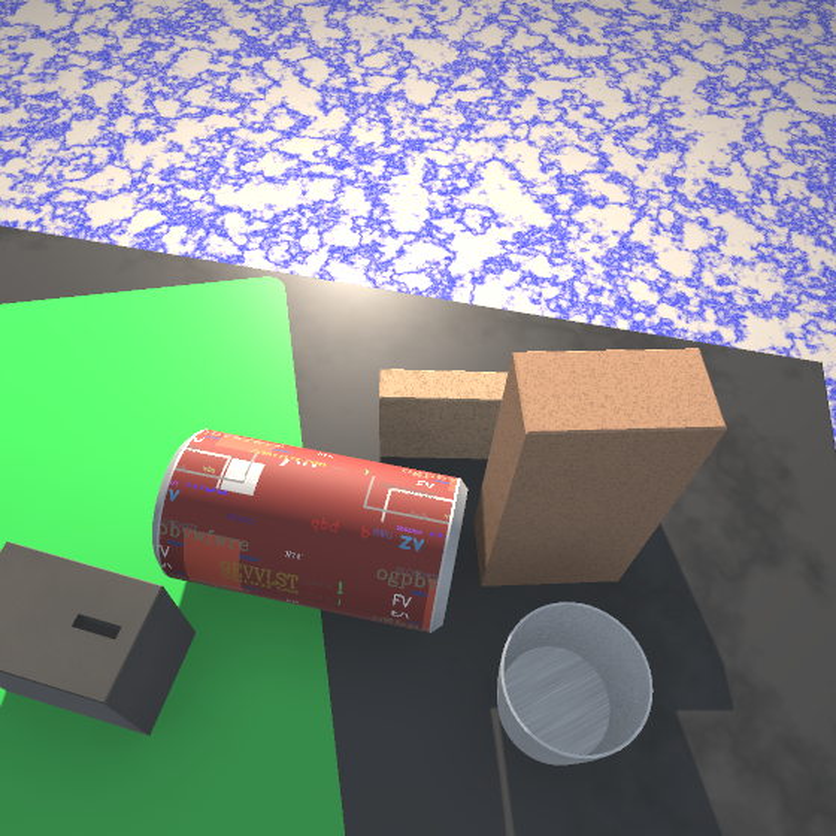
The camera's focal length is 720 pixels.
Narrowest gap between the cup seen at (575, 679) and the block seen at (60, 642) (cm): 13.0
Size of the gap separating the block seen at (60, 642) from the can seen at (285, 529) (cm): 1.2
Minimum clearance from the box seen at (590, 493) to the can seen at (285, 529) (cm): 0.7
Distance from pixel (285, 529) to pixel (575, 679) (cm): 14.1
